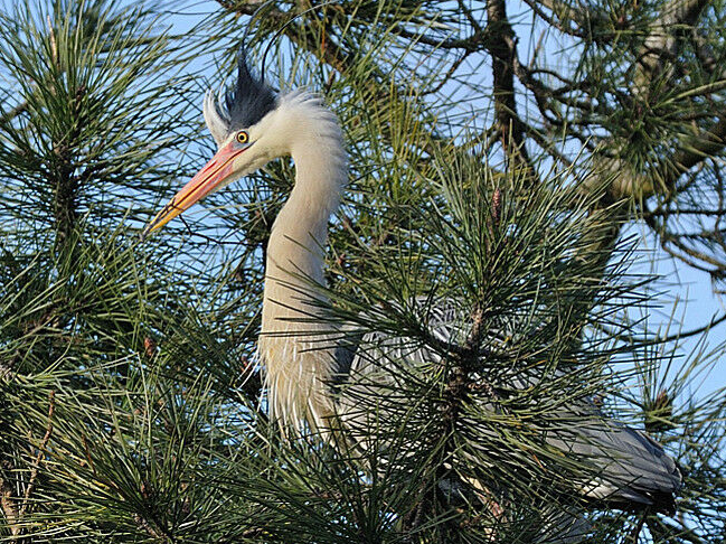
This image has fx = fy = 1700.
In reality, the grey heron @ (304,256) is 0.27m wide.
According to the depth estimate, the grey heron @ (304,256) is 1.70m from the camera.
